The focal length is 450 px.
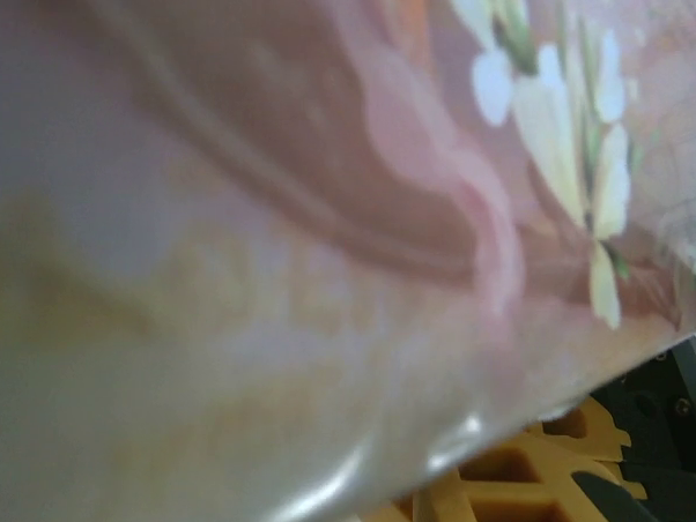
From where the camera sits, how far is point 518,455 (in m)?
0.066

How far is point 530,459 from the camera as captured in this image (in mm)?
65

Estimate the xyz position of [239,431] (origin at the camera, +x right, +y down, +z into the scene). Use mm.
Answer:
(-10, 15, 41)

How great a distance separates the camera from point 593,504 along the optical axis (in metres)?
0.056

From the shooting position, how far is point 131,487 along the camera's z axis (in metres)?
0.036

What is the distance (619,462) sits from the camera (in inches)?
3.98

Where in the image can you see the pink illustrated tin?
[331,213]

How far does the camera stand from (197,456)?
0.127 ft

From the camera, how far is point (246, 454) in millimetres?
41

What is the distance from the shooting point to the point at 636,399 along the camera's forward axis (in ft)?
0.372
